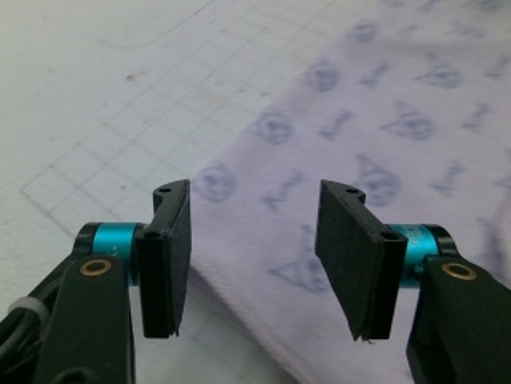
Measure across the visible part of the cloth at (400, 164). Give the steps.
Actual size ~ 15.3 cm
Opposite edges: (307, 69), (500, 265)
Size in the image = sqrt((500 - 307)**2 + (265 - 69)**2) = 275 px
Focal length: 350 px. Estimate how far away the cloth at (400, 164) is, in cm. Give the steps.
Depth = focal length * actual size / size in the image = 350 * 15.3 / 275 = 19.5 cm
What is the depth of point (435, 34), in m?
0.25
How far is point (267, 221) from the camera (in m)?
0.17
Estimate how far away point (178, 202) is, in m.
0.09
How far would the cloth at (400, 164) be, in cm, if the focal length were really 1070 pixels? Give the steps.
Depth = focal length * actual size / size in the image = 1070 * 15.3 / 275 = 59.5 cm
